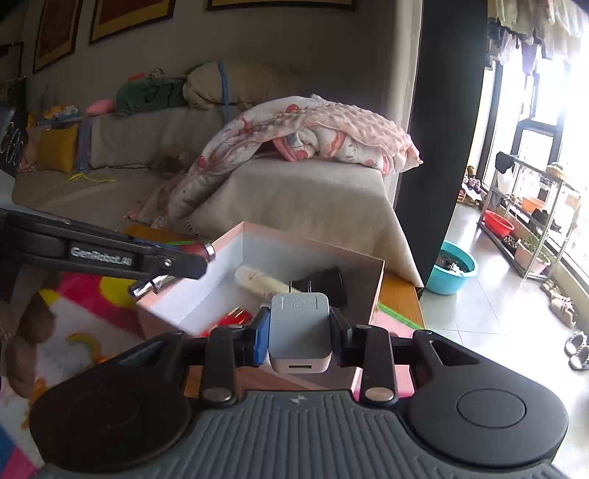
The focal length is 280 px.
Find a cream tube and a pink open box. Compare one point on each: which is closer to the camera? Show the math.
Cream tube: pixel (257, 281), depth ≈ 31.6 cm
Pink open box: pixel (254, 230), depth ≈ 36.5 cm
Comparison: 31.6 < 36.5
Answer: cream tube
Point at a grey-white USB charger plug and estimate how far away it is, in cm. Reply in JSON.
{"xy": [299, 324], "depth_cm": 12.9}
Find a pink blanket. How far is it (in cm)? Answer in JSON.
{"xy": [313, 136], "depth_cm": 40.9}
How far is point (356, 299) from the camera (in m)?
0.309
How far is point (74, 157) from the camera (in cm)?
103.1
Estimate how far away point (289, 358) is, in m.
0.117
